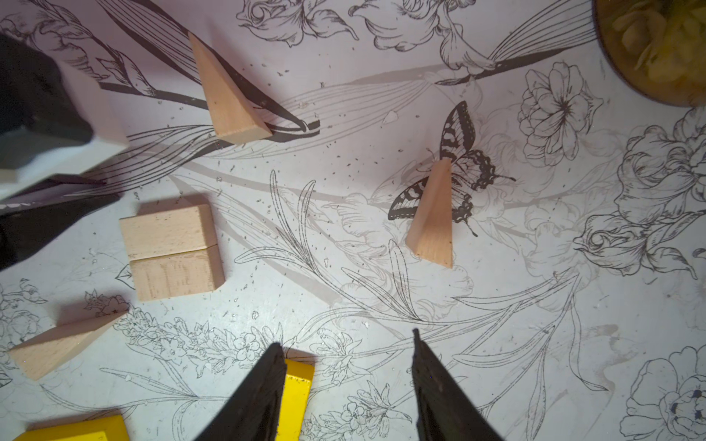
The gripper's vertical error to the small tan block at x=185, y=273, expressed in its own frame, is 2.6 cm down.
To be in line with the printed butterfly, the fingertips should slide 9.0 cm right.
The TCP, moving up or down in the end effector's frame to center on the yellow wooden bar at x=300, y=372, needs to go 9.6 cm down.
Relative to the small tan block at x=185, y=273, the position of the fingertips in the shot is lower.
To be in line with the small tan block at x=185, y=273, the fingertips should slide 11.9 cm left.
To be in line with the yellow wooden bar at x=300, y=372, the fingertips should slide 3.8 cm left.
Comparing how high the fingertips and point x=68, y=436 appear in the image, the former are higher.
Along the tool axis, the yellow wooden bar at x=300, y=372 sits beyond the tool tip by 5.6 cm.
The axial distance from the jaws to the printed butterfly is 11.2 cm.
